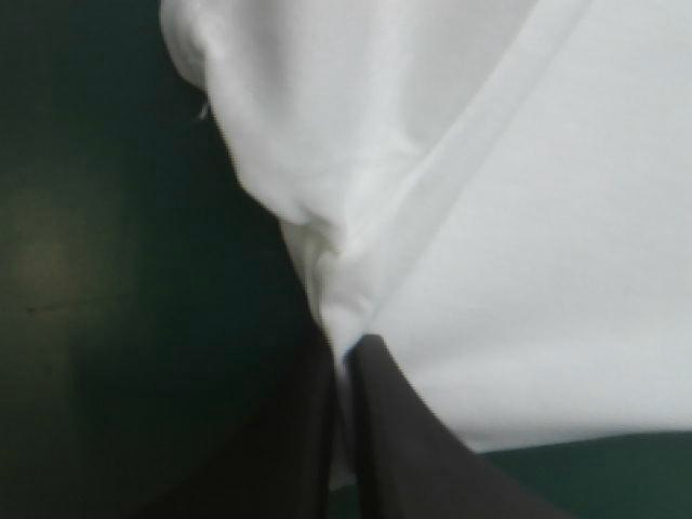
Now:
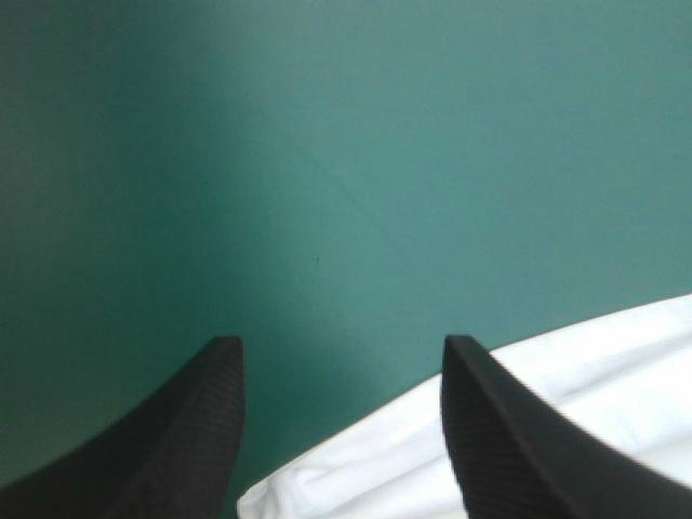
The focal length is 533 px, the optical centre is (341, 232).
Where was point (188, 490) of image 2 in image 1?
on the gripper
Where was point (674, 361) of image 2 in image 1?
out of view
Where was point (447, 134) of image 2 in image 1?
out of view
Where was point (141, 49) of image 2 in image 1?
out of view
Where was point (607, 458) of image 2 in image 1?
on the gripper
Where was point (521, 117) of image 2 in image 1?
out of view
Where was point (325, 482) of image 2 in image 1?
out of view
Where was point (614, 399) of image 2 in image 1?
out of view
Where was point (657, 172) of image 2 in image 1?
out of view
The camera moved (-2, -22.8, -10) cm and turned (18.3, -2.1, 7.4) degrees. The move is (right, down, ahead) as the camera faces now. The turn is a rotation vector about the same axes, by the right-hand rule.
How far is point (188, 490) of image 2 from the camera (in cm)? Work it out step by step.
In image 1: it moves with the camera, so can't triangulate
Estimated depth ≈ 8.2 cm
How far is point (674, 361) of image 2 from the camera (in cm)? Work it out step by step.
In image 1: out of view, so can't triangulate
Estimated depth ≈ 26.2 cm
